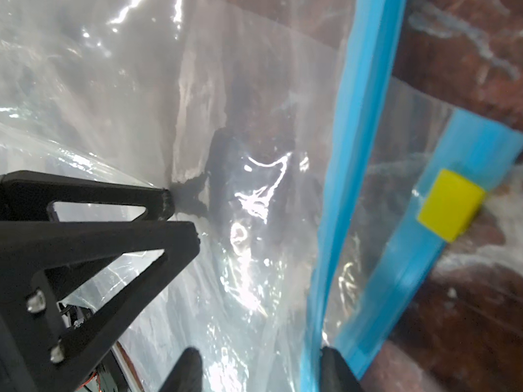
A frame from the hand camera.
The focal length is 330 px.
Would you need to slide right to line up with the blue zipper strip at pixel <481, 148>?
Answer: Yes.
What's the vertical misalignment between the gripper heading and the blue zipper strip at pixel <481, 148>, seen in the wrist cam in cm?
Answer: 5.9 centimetres up.
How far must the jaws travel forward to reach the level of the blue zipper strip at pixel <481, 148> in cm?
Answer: Approx. 0.6 centimetres.
